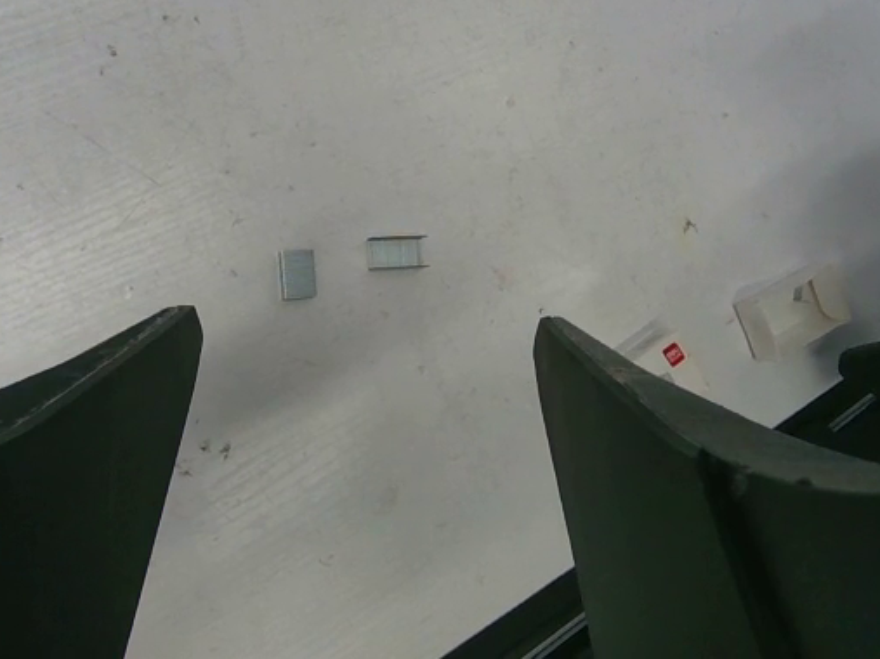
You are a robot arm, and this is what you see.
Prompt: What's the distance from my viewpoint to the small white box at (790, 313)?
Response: In this image, the depth of the small white box at (790, 313) is roughly 33 cm.

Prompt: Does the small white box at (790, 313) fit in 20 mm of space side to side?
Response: No.

